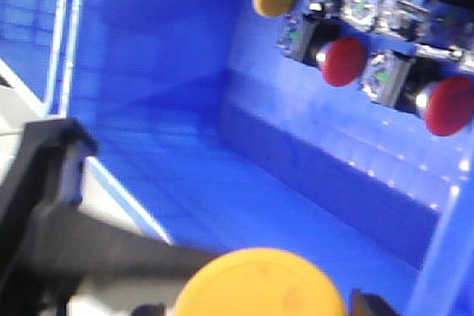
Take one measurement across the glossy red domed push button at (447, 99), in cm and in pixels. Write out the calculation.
Real size ≈ 3.3 cm
Edges: (439, 82), (461, 127)
Size in the image = √((461 − 439)² + (127 − 82)²) = 50 px
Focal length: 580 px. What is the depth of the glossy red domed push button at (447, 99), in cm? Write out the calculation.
Distance from the camera = focal length × real size ÷ size in the image = 580 × 3.3 ÷ 50 = 38.3 cm
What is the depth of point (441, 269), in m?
0.20
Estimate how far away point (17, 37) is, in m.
0.89
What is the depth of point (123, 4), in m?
0.53
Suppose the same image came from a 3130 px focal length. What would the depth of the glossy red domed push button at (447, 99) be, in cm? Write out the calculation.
Distance from the camera = focal length × real size ÷ size in the image = 3130 × 3.3 ÷ 50 = 206.6 cm
